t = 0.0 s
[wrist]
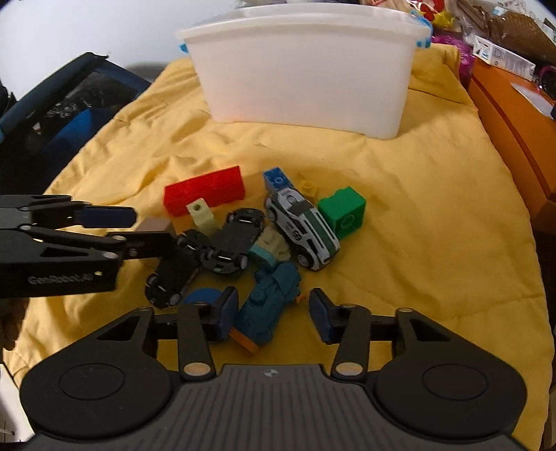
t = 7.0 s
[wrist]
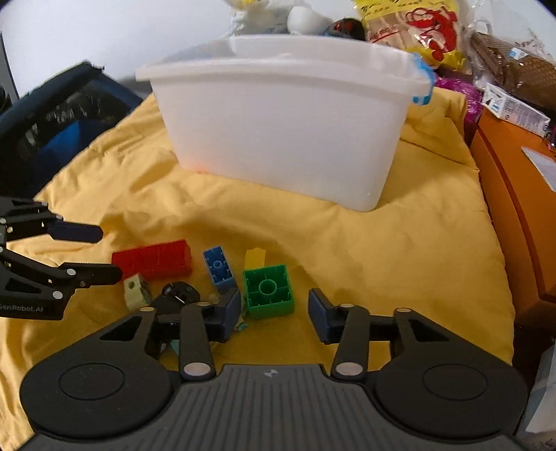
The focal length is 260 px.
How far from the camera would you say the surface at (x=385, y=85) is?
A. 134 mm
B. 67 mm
A
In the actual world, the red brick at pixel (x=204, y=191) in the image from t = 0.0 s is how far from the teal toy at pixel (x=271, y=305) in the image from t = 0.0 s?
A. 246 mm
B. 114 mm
B
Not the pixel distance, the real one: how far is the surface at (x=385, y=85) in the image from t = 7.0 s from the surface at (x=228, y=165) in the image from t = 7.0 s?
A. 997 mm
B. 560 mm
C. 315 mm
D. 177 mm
D
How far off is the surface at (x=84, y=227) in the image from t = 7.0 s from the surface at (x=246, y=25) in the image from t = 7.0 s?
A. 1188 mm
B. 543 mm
B
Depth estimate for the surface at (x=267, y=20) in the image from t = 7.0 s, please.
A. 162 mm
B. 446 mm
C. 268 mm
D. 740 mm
B
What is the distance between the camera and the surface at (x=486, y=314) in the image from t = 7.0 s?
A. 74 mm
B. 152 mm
B
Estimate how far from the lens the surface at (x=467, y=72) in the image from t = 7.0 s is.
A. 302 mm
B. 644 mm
A
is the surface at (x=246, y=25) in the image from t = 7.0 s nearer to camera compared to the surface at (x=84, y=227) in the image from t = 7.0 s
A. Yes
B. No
B
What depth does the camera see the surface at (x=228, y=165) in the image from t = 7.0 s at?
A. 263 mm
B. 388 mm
A
